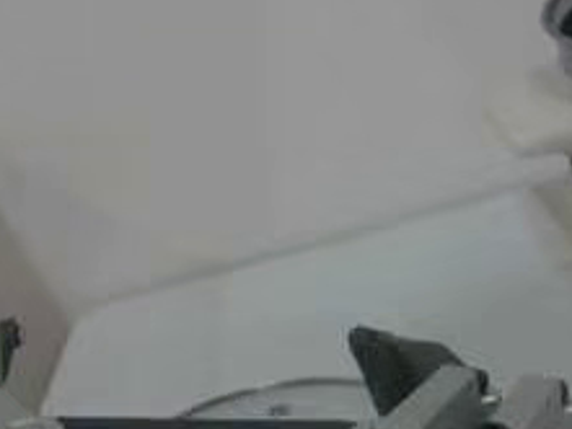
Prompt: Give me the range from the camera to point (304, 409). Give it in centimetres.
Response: roughly 58.0 cm

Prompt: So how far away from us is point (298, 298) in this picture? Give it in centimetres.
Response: roughly 70.8 cm

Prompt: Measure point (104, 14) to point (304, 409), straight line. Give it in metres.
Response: roughly 0.362 m

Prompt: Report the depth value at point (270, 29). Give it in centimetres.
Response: roughly 71.5 cm

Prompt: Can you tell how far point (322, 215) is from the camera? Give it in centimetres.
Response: roughly 77.9 cm

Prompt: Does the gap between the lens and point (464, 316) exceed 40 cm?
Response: yes

